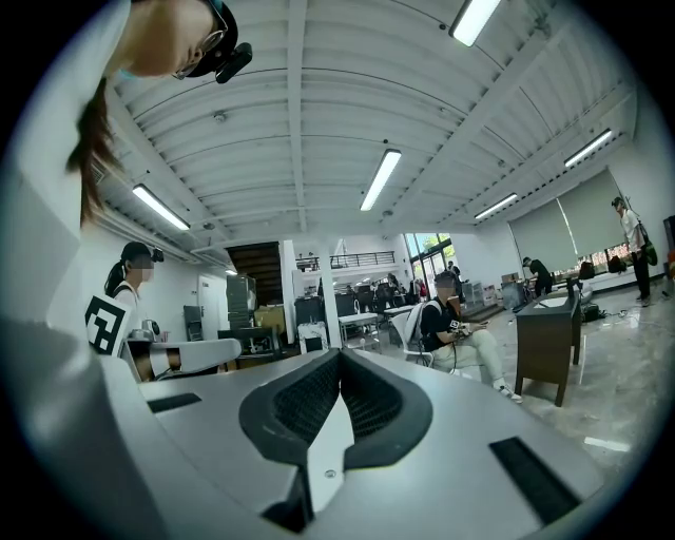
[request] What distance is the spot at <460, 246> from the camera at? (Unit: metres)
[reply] around 4.726 m
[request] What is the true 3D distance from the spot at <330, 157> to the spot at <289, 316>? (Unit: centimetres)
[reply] around 296.8 cm
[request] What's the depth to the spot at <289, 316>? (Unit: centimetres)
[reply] around 318.1 cm
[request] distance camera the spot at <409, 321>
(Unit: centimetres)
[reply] around 146.3 cm
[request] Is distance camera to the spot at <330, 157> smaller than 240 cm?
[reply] yes
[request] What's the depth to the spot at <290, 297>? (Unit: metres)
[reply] around 3.520 m
